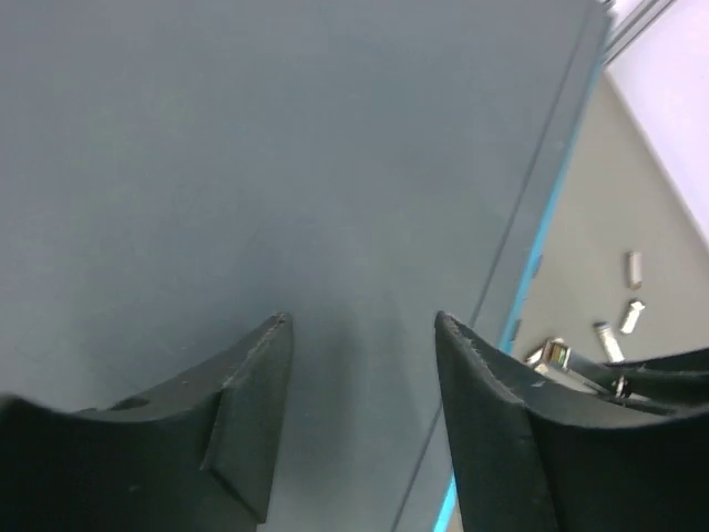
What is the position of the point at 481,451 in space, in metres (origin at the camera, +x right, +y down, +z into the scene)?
(0.026, 0.039, 0.092)

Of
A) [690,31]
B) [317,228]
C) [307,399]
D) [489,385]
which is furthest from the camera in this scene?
[690,31]

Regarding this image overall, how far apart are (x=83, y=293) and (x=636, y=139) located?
833mm

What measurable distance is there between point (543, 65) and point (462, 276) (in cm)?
15.0

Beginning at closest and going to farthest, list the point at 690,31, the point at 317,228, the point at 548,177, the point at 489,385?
the point at 489,385, the point at 317,228, the point at 548,177, the point at 690,31

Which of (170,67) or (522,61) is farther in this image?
(522,61)

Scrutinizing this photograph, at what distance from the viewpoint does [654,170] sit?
709 mm

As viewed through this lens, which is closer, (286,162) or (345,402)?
(345,402)

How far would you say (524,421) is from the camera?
0.066 m

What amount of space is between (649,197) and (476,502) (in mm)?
752

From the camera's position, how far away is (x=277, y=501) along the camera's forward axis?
6.16 inches

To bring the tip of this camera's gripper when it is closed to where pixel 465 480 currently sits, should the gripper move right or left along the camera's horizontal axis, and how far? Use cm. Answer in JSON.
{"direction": "right", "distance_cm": 2.5}

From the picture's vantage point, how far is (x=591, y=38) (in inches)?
10.91

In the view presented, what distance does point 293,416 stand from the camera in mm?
166

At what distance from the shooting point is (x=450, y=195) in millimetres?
214

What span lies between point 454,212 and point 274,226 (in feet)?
0.288

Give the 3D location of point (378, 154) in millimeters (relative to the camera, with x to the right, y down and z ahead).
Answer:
(9, -54, 208)

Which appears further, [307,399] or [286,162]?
[286,162]

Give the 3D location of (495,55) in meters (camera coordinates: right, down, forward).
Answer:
(0.079, -0.122, 0.249)

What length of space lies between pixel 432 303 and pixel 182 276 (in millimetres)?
106

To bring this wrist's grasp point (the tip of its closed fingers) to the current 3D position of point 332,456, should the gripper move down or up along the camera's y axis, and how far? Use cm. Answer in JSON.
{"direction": "down", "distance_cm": 5.4}

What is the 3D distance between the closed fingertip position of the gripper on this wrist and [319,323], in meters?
0.034

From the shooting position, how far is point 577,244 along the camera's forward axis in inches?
24.23

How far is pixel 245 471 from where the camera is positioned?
3.69 inches

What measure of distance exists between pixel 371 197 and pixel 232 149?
65 millimetres

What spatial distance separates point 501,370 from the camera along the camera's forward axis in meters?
0.093

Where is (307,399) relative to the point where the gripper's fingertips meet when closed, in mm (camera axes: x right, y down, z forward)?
(-22, 33, 20)
